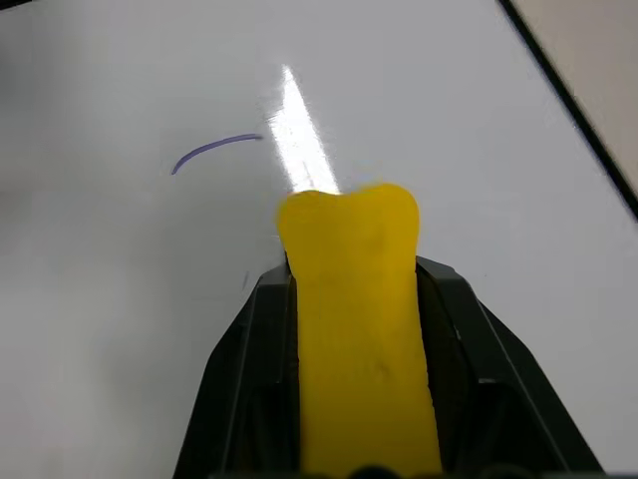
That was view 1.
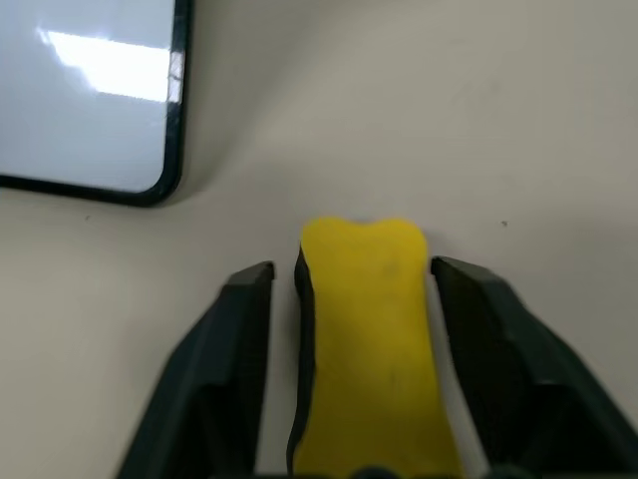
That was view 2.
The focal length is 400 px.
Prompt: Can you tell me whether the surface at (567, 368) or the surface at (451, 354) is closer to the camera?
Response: The surface at (567, 368).

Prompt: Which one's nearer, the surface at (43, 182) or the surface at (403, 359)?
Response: The surface at (403, 359).

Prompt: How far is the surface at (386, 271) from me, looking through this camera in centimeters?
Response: 9.9 centimeters.

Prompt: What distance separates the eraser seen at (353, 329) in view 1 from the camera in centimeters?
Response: 7.8 centimeters.

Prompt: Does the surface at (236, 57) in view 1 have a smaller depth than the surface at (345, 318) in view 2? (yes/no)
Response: No.

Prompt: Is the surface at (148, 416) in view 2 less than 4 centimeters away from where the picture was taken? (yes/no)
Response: No.

